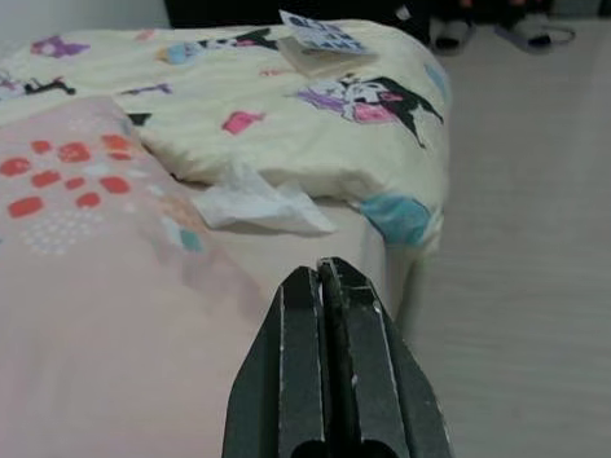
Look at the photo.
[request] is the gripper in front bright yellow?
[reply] no, it's black
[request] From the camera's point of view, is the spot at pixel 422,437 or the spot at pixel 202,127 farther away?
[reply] the spot at pixel 202,127
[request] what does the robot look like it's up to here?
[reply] probably picking up or tidying things on a bed
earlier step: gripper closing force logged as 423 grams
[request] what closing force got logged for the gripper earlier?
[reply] 423 grams
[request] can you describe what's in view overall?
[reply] a black gripper points toward a bed with a pink cover and a cream blanket with cartoon prints. a crumpled white tissue lies near the edge of the blanket, and a patterned flat item sits further back. there's a pale floor on the right, with what look like someone's feet at the top.
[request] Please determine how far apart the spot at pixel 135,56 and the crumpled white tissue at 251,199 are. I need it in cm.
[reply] around 62.1 cm
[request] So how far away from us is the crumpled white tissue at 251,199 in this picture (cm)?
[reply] around 67.9 cm
